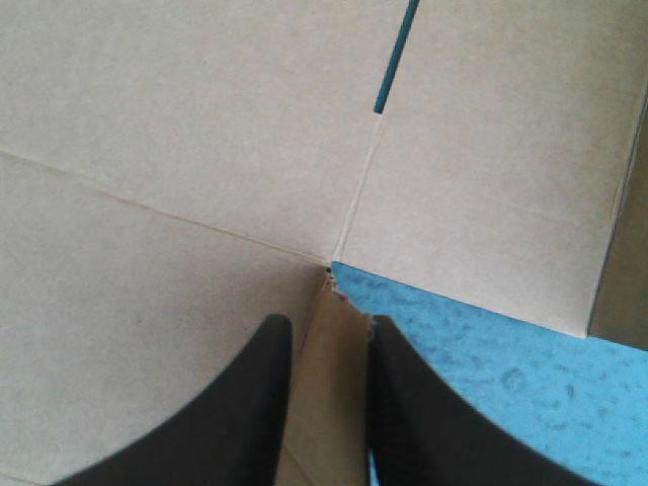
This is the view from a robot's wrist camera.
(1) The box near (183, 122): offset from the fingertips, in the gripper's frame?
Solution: left 52 millimetres; up 42 millimetres; forward 80 millimetres
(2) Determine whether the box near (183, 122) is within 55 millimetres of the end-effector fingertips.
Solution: no
